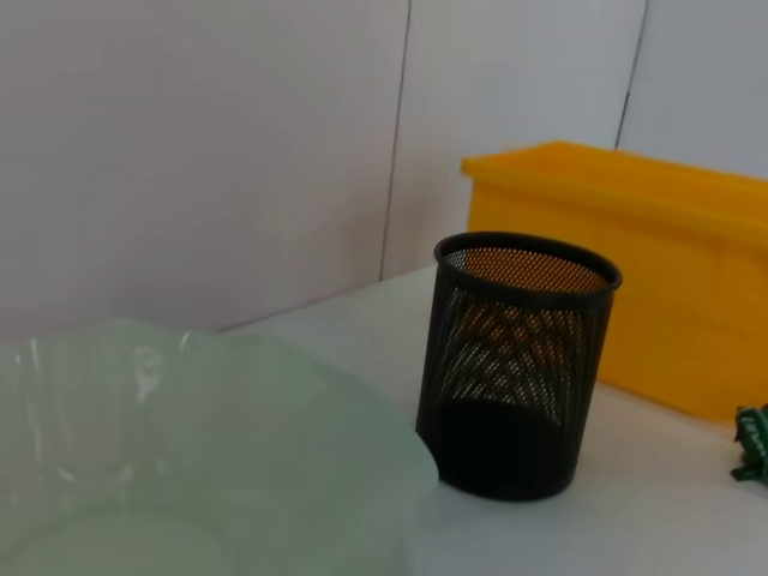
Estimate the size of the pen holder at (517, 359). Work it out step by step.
Real span ≈ 12.8 cm
Edge pixels: (476, 494), (534, 237)
Span in the image = √((534 - 476)² + (494 - 237)²) = 263 px
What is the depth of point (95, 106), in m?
0.354
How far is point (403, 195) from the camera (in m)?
0.564
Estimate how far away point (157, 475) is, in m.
0.320
